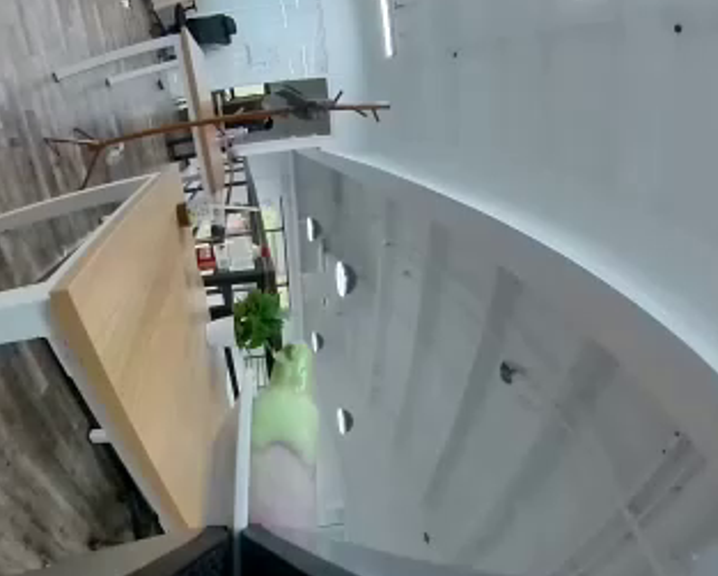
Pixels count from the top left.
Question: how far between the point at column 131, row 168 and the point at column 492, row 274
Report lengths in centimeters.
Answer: 385.3 cm.

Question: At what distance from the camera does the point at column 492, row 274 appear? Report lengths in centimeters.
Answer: 421.6 cm.

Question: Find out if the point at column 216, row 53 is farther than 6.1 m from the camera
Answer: Nope.

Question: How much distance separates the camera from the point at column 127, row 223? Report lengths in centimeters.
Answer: 44.3 cm.

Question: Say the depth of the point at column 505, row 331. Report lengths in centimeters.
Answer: 401.2 cm.

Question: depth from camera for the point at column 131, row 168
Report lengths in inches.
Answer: 96.3 in.

